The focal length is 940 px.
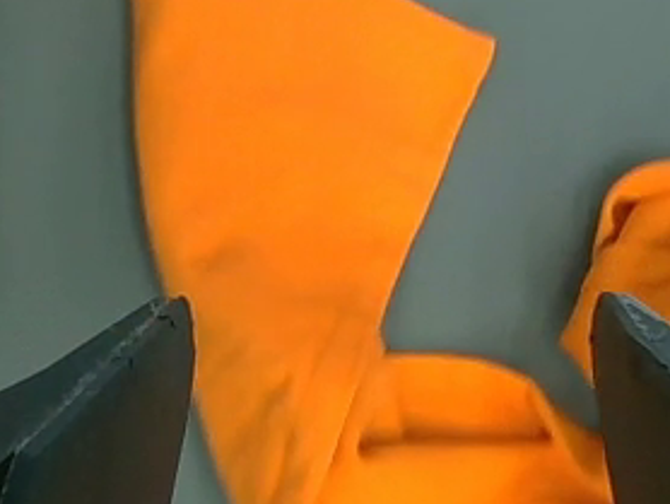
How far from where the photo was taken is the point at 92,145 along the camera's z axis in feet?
1.419

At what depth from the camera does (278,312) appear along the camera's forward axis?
0.430 metres

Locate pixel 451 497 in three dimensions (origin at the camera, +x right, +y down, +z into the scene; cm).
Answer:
(5.3, 11.0, 42.6)

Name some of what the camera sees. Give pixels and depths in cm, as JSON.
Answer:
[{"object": "trouser leg", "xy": [300, 172], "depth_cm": 44.1}]

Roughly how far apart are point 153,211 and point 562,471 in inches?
8.78

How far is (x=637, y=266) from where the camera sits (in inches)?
17.51

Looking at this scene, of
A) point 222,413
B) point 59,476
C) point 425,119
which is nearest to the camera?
point 59,476

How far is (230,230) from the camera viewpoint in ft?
1.411

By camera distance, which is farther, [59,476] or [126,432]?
[126,432]

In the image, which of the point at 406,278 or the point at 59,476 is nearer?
the point at 59,476

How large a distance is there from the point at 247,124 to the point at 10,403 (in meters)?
0.345

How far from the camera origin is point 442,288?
18.01 inches

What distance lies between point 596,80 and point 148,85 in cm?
23.3

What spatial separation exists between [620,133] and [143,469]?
417 mm

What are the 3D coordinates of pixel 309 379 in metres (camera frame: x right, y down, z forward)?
(-0.011, 0.056, 0.425)

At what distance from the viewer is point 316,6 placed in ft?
1.502

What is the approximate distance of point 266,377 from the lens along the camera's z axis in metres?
0.420

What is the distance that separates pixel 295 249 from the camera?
43.6 centimetres
